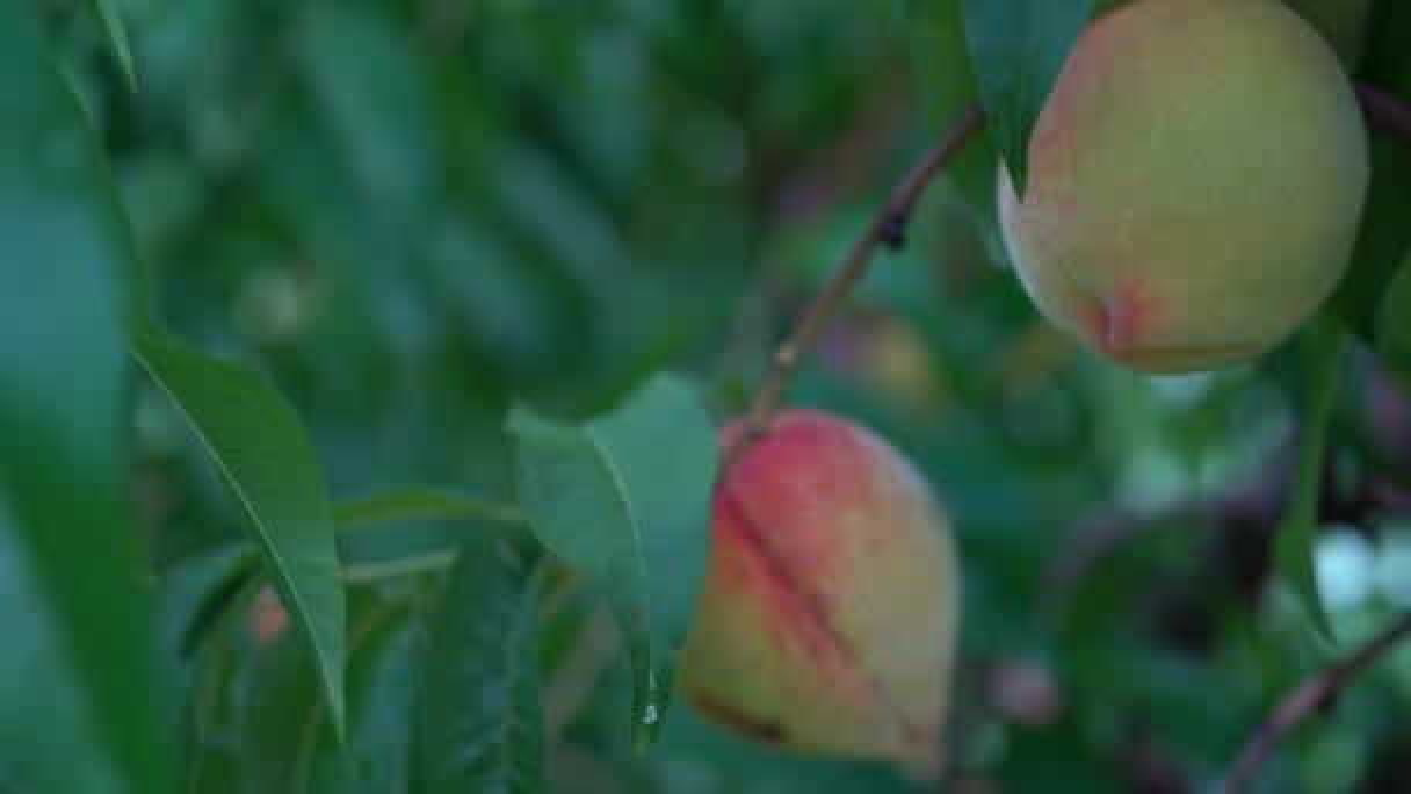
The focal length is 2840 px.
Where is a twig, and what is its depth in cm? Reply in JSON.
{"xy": [845, 279], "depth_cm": 52.9}
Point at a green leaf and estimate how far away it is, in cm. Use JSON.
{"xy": [261, 486], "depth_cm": 43.3}
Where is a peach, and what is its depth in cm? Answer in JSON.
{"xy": [827, 595], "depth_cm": 51.6}
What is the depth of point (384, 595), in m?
0.536
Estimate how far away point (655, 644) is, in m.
0.425
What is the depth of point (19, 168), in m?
0.328
